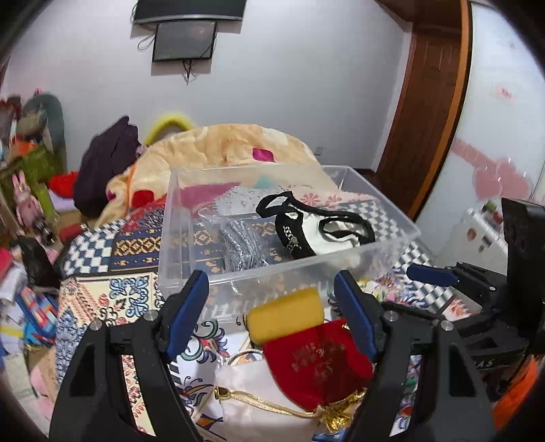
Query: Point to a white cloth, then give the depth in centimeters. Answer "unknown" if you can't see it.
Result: [252, 390], 12.2 cm
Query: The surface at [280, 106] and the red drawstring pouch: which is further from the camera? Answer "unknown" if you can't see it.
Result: the surface at [280, 106]
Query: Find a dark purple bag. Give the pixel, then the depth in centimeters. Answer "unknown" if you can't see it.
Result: [105, 167], 54.3 cm
